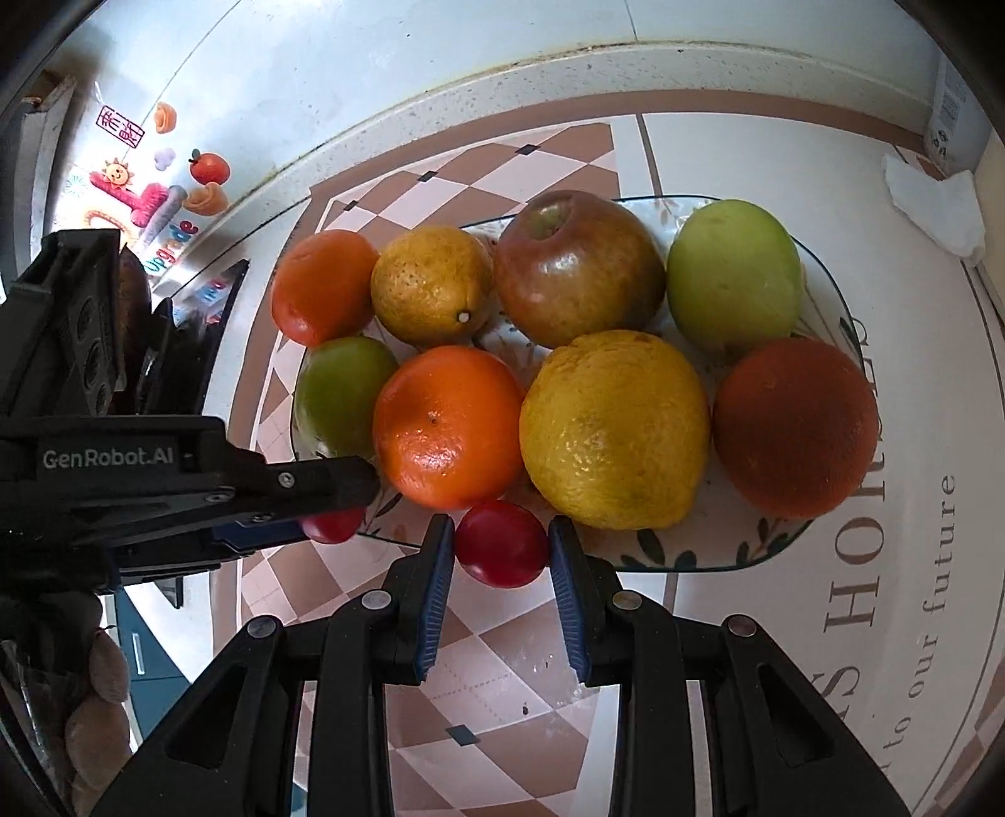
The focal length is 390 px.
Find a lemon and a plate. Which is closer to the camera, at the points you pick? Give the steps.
Lemon: at (615, 423), depth ≈ 9.5 cm
Plate: at (723, 534), depth ≈ 11.5 cm
Depths: 9.5 < 11.5
Closer: lemon
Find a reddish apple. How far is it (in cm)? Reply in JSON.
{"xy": [218, 171], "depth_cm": 28.5}
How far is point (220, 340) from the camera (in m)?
0.337
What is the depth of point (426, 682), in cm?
16.4
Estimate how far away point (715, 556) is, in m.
0.109
